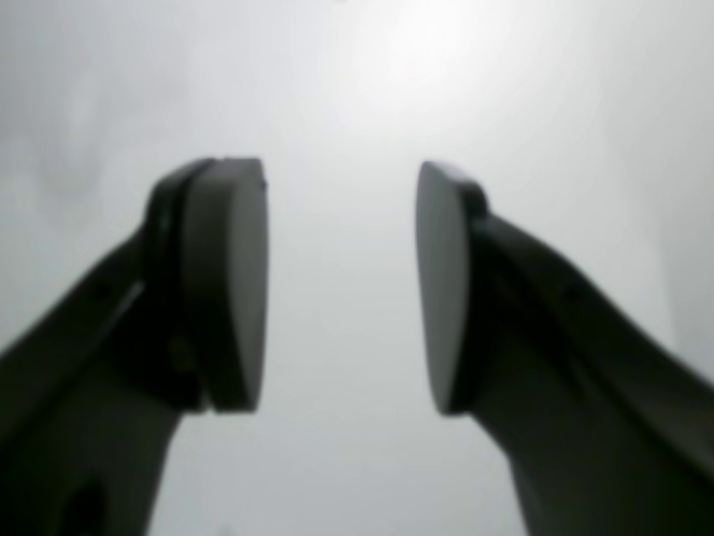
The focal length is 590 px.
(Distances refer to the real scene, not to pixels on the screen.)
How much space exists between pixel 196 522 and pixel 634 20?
35.7 centimetres

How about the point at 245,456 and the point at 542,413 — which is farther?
the point at 245,456

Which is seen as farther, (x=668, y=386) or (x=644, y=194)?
(x=644, y=194)

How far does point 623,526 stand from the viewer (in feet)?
0.203

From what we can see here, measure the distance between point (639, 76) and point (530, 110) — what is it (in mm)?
92

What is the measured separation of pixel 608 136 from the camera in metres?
0.334

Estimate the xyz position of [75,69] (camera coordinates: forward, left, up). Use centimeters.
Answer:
(21.1, 10.3, 7.3)

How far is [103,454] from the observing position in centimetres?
7.4

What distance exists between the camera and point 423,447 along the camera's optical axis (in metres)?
0.268

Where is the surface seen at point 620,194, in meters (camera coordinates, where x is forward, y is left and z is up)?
(0.336, -0.149, 0.042)

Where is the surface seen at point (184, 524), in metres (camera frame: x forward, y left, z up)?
(0.220, 0.064, -0.095)

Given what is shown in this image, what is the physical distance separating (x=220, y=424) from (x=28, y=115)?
0.133m

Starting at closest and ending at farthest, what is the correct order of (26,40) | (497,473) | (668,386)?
(668,386) → (26,40) → (497,473)

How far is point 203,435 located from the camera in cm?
22.5

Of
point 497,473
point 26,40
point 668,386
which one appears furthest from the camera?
point 497,473

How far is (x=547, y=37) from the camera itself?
1.046ft

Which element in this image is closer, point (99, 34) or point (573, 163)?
point (99, 34)

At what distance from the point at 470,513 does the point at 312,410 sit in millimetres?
94

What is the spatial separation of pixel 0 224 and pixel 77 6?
0.086 metres

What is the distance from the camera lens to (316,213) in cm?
25.1

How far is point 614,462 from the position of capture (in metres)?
0.063

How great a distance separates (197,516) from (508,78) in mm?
249

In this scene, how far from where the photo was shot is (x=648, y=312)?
0.339 m
